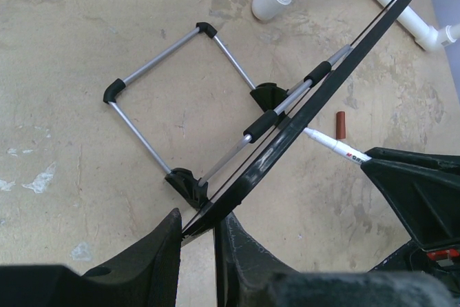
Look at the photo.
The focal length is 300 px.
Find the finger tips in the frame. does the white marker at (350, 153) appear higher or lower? higher
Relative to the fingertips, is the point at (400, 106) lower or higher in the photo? higher
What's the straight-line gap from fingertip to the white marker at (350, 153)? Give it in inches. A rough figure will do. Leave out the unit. 6
